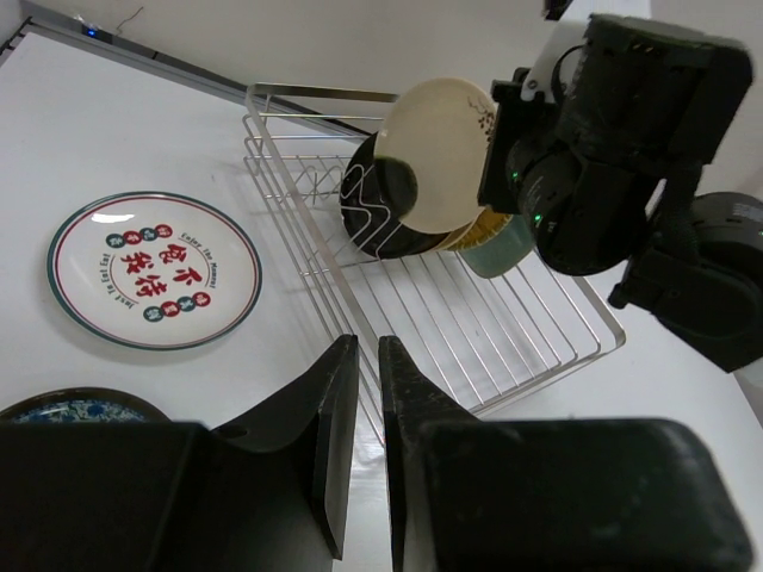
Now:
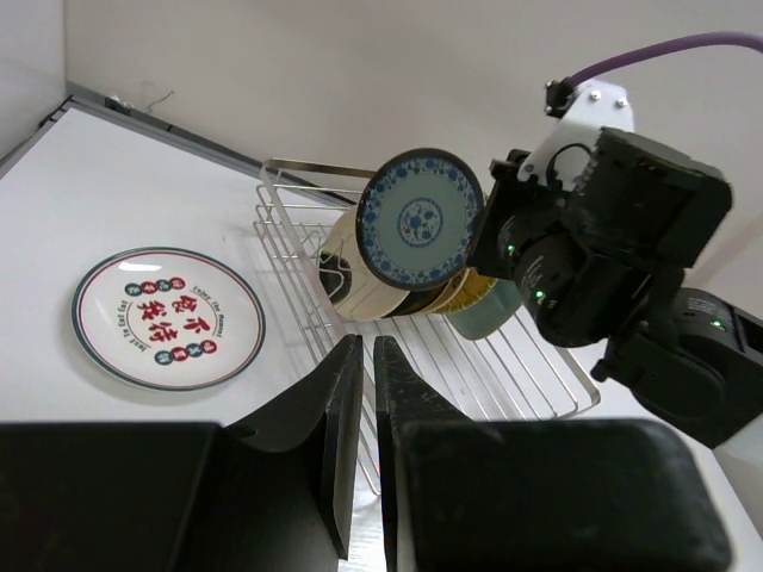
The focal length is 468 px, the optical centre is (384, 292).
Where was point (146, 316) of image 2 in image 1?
[131, 269]
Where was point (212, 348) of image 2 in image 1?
[206, 300]
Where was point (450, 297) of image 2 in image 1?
[462, 233]
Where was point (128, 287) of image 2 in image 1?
[109, 239]
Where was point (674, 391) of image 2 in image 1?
moved
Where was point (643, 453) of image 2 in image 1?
on the gripper
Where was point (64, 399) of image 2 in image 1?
[48, 364]
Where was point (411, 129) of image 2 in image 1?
[417, 40]
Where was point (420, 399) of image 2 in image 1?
on the gripper
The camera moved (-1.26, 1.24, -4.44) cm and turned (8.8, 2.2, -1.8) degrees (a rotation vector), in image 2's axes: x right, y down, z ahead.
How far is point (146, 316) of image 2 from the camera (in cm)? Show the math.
Match in image 1: (131, 269)
Lens distortion: small
Without the rotation = (131, 269) rotated by (-8.8, -2.2, 1.8) degrees = (106, 333)
Shift in x = 106 - 146 = -40 px
Pixels from centre = 106 - 384 = -278 px
Depth = (focal length * move right - pixels from centre * move ahead) / shift = (468 * (-1.26) - (-278) * (-4.44)) / (-40) = (-589.68 - 1234.32) / (-40) = -1824 / (-40) = 45.6 cm
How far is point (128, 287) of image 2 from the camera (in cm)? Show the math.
Match in image 1: (109, 239)
Lens distortion: small
Without the rotation = (109, 239) rotated by (-8.8, -2.2, 1.8) degrees = (87, 302)
Shift in x = 87 - 128 = -41 px
Pixels from centre = 87 - 384 = -297 px
Depth = (focal length * move right - pixels from centre * move ahead) / shift = (468 * (-1.26) - (-297) * (-4.44)) / (-41) = (-589.68 - 1318.68) / (-41) = -1908.36 / (-41) = 46.5 cm
